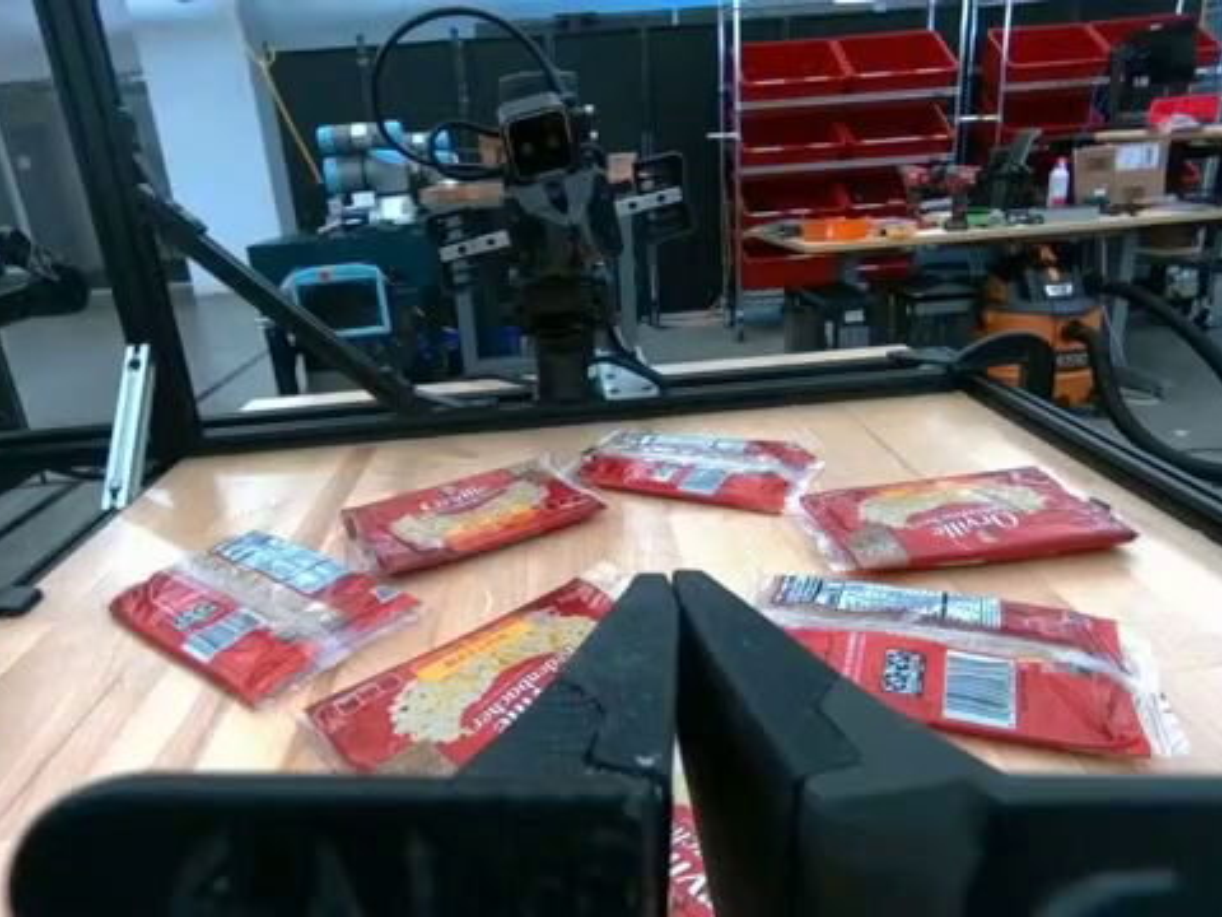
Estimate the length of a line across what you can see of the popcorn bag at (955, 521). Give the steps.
Physical size ≈ 16.9 cm
Endpoints: (815, 538), (1101, 504)
Size in pixels = √((1101 - 815)² + (538 - 504)²) = 288 px
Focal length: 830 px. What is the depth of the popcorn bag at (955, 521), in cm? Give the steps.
Depth = focal length · physical size / size in pixels = 830 · 16.9 / 288 = 48.7 cm
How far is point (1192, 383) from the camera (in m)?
3.073
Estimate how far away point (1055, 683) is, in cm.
34.1
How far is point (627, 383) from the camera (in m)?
0.763
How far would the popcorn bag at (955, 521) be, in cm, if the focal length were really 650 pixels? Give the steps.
Depth = focal length · physical size / size in pixels = 650 · 16.9 / 288 = 38.1 cm
